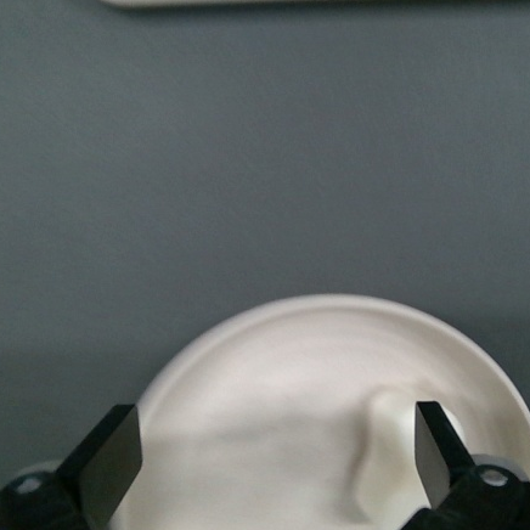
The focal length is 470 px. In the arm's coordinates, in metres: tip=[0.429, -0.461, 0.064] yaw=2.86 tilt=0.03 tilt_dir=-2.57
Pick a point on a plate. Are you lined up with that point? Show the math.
Plate: pixel (281, 373)
Going straight down, the gripper lands at: (284, 376)
Gap right in the image: about -0.002 m
Gap up in the image: about 0.002 m
Image right, in the arm's axes = (cos(yaw), sin(yaw)) = (cos(2.86), sin(2.86)) = (-0.961, 0.278)
Image up, in the arm's axes = (-sin(yaw), cos(yaw)) = (-0.278, -0.961)
Move = gap right * image right + gap up * image up = -0.002 * (-0.961, 0.278) + 0.002 * (-0.278, -0.961) = (0.001, -0.002) m
Goal = tip + move = (0.429, -0.461) + (0.001, -0.002) = (0.430, -0.463) m
Length of the move = sqrt(0.001^2 + (-0.002)^2) = 0.002 m
Lined up (within 0.02 m)? 0.002 < 0.02, so yes
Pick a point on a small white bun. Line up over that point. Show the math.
Small white bun: pixel (381, 475)
Going straight down, the gripper lands at: (284, 376)
Gap right in the image: about 0.047 m
Gap up in the image: about -0.051 m
Image right, in the arm's axes = (cos(yaw), sin(yaw)) = (cos(2.86), sin(2.86)) = (-0.961, 0.278)
Image up, in the arm's axes = (-sin(yaw), cos(yaw)) = (-0.278, -0.961)
Move = gap right * image right + gap up * image up = 0.047 * (-0.961, 0.278) + (-0.051) * (-0.278, -0.961) = (-0.031, 0.062) m
Goal = tip + move = (0.429, -0.461) + (-0.031, 0.062) = (0.398, -0.399) m
Length of the move = sqrt((-0.031)^2 + 0.062^2) = 0.069 m
Lined up before the move (within 0.02 m)? 0.069 >= 0.02, so no
